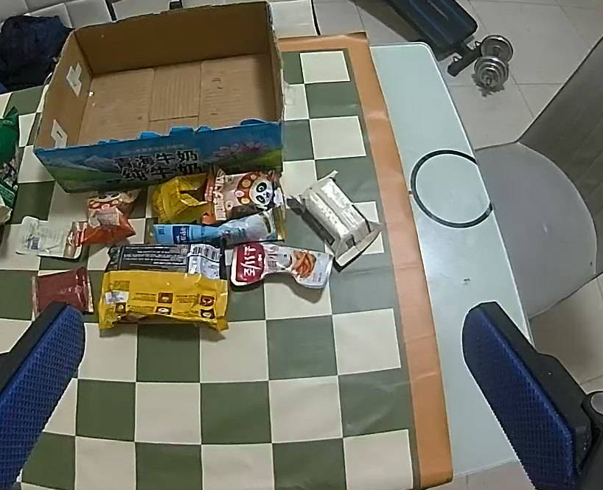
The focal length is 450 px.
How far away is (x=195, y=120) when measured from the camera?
64.2 cm

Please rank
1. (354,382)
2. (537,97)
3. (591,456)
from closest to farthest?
(591,456) < (354,382) < (537,97)

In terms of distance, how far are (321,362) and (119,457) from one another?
259 millimetres

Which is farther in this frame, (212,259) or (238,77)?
(238,77)

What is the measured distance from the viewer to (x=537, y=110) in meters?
1.55

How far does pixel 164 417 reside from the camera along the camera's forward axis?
0.48 m

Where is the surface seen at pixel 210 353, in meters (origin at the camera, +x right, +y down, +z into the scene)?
(-0.103, 0.127, 0.510)

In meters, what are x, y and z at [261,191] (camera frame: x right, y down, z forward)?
(-0.050, -0.067, 0.567)

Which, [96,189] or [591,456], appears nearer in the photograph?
[591,456]

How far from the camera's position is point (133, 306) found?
488 mm

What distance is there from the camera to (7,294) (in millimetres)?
532

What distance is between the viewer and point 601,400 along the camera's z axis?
77 mm

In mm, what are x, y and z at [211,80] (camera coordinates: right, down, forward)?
(-140, -256, 671)

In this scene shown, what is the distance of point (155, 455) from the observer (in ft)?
1.50

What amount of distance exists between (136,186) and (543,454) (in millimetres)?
604

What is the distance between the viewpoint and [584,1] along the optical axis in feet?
6.27

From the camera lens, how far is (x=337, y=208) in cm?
55.2

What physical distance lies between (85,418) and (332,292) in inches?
13.16

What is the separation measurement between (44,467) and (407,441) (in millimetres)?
421

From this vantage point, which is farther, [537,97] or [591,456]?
[537,97]

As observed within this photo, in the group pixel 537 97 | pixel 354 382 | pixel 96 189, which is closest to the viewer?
pixel 354 382

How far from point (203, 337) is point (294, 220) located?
0.609 ft

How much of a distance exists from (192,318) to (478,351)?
41.6 cm
